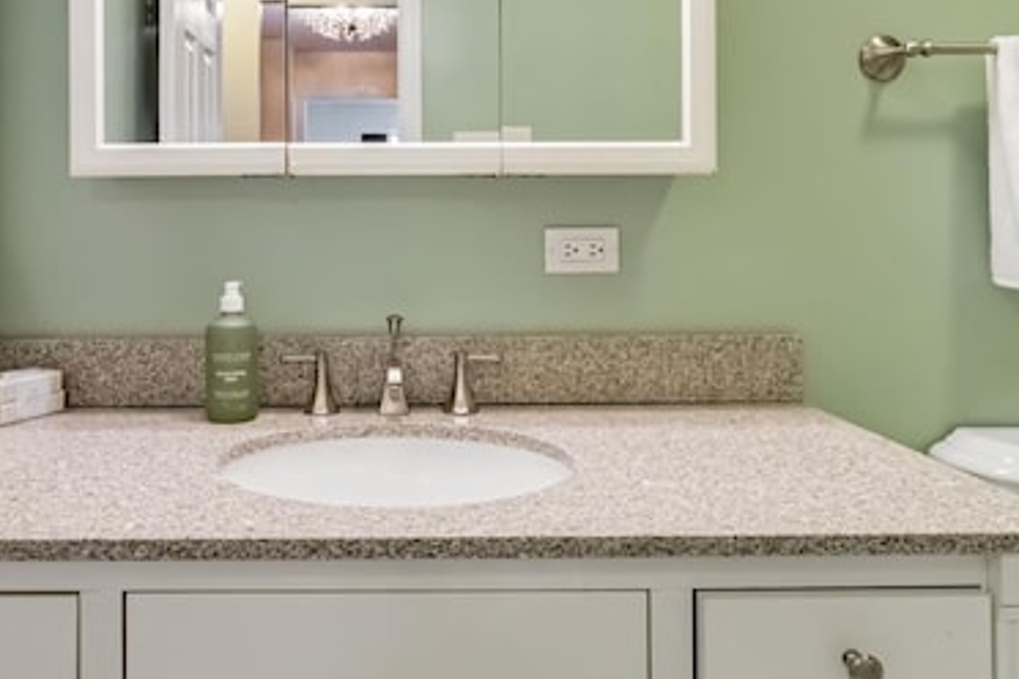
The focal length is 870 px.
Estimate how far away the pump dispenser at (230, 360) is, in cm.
129.8
